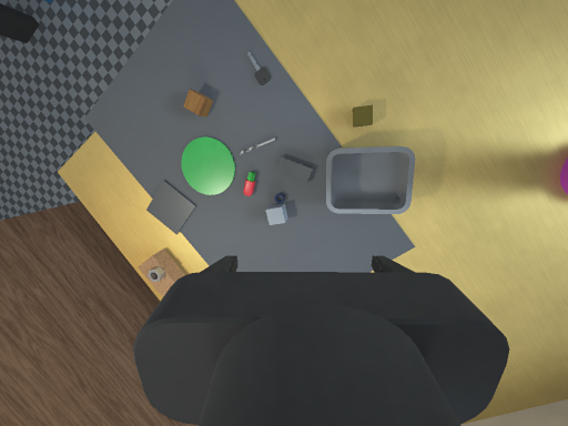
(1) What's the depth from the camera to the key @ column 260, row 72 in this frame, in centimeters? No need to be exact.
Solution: Somewhere near 39 centimeters.
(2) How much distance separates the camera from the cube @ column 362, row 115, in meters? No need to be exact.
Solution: The depth is 0.36 meters.
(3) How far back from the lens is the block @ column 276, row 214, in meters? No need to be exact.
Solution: It's 0.43 meters away.
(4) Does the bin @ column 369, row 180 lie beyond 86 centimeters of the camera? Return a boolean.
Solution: false
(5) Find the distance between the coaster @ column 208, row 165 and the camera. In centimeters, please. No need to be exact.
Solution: The coaster @ column 208, row 165 sits about 45 centimeters away.
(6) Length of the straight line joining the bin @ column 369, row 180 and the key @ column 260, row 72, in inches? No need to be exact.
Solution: They're about 10 inches apart.
